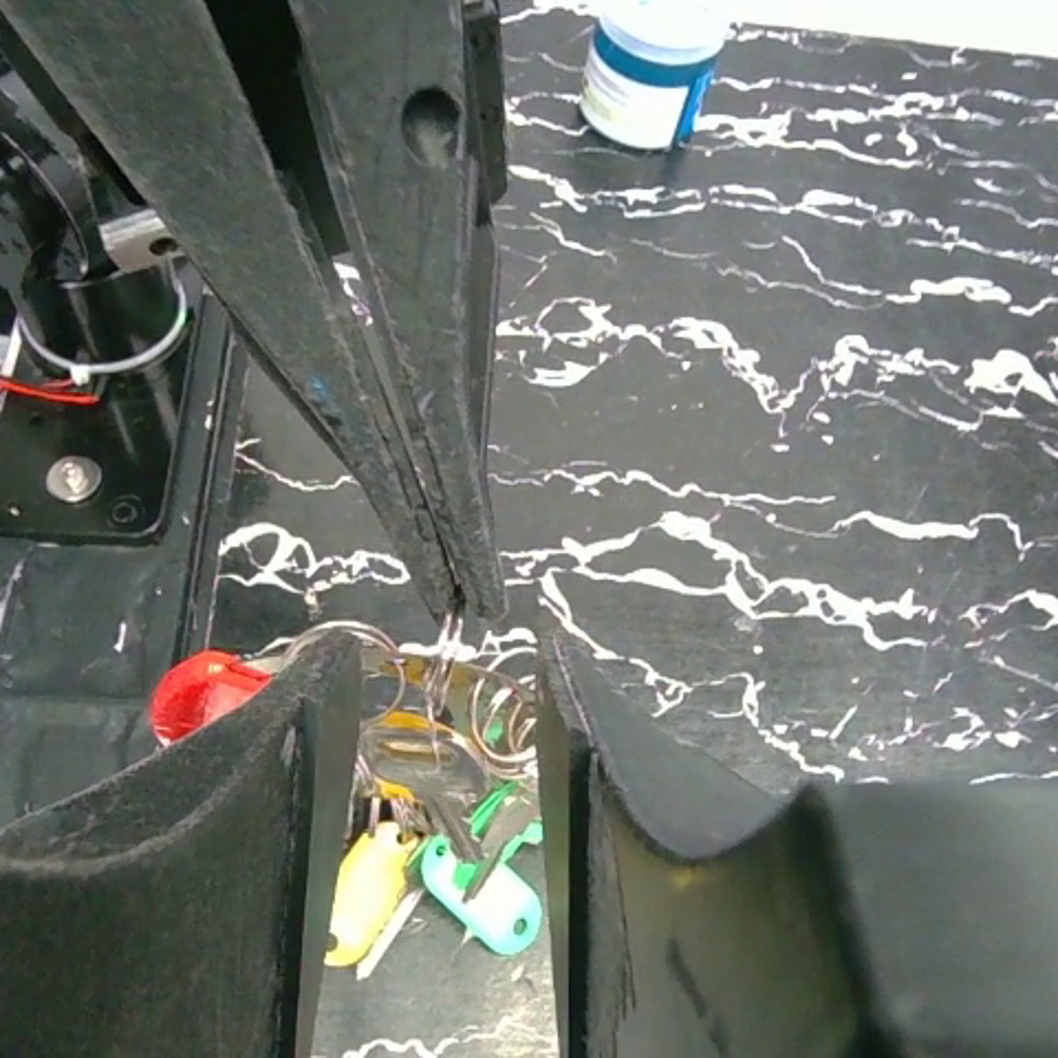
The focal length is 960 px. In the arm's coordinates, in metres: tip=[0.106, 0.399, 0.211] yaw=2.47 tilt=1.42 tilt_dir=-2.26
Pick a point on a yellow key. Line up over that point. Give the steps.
Yellow key: at (371, 876)
Where the gripper would land: (401, 893)
Offset right in the image: about -0.010 m
Offset up in the image: about 0.003 m
Image right, in the arm's axes = (cos(yaw), sin(yaw)) = (cos(2.47), sin(2.47)) = (-0.783, 0.622)
Image up, in the arm's axes = (-sin(yaw), cos(yaw)) = (-0.622, -0.783)
Move = offset right * image right + offset up * image up = -0.010 * (-0.783, 0.622) + 0.003 * (-0.622, -0.783) = (0.006, -0.009) m
Goal = tip + move = (0.106, 0.399) + (0.006, -0.009) = (0.112, 0.390) m
Distance to move = sqrt(0.006^2 + (-0.009)^2) = 0.011 m
Already lined up (within 0.02 m)? 0.011 < 0.02, so yes
